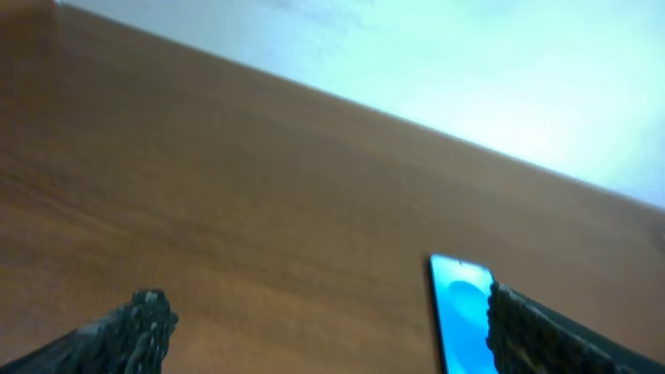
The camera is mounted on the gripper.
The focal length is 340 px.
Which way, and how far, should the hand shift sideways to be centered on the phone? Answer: Around 5.4 inches to the right.
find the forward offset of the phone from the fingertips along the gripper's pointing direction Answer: 8.0 inches in the pointing direction.
